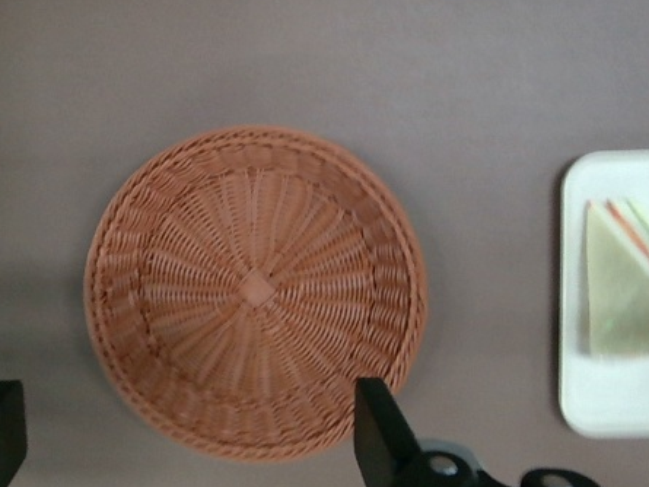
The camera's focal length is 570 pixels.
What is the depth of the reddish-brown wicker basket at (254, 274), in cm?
49.3
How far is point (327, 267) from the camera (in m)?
0.521
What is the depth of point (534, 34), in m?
0.510
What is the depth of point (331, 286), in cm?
52.2
